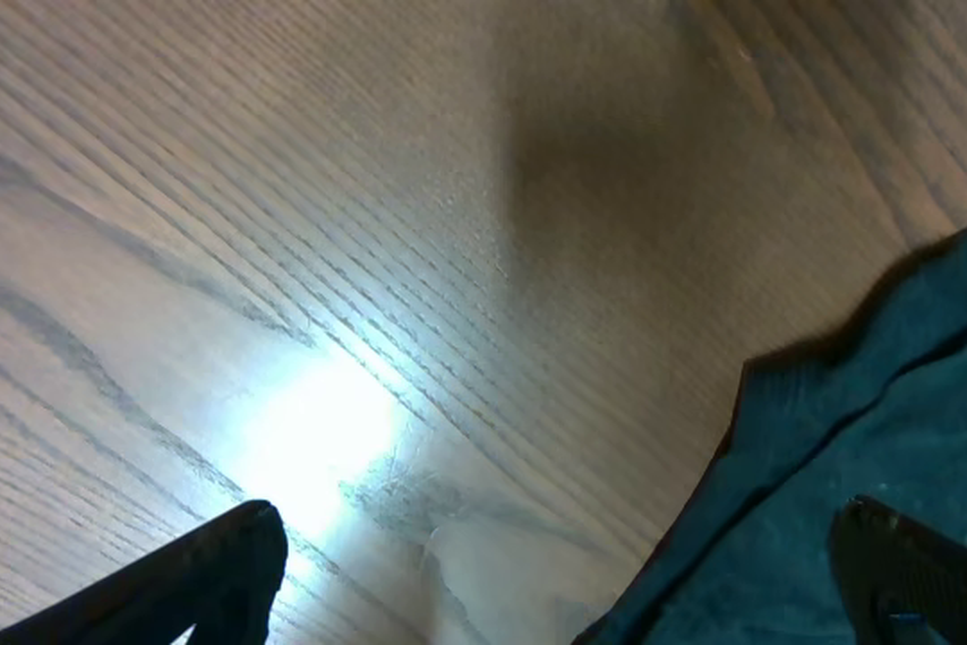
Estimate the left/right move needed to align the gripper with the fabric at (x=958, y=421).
right 17.8 centimeters
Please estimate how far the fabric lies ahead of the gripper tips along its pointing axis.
14.1 centimeters
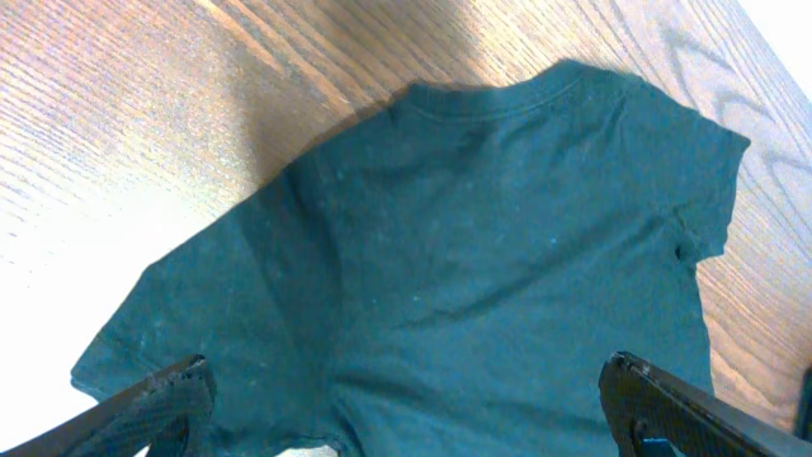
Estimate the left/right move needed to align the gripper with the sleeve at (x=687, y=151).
right 27.8 centimeters
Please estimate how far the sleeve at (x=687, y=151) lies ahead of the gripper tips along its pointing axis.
33.2 centimeters
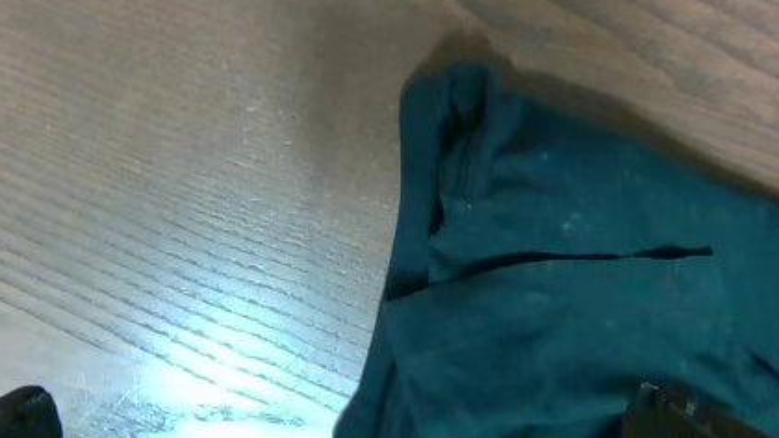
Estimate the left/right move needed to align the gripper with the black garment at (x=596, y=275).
right 10.4 centimeters
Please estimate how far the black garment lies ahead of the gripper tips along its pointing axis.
13.9 centimeters
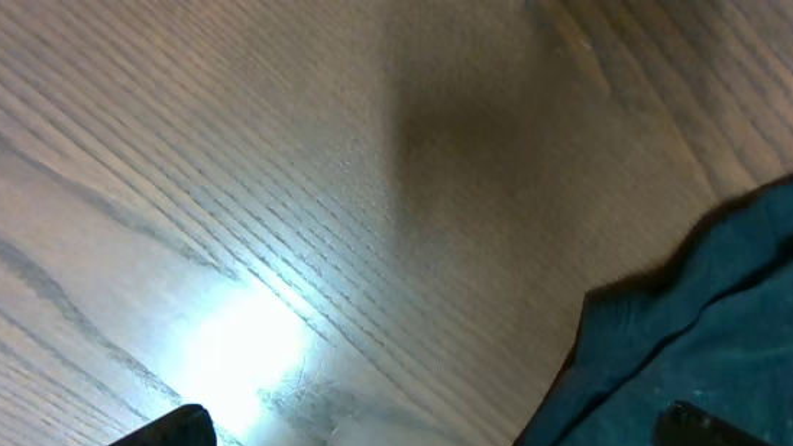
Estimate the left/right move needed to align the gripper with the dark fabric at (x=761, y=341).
right 18.0 centimeters
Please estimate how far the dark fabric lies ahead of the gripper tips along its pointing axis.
14.1 centimeters
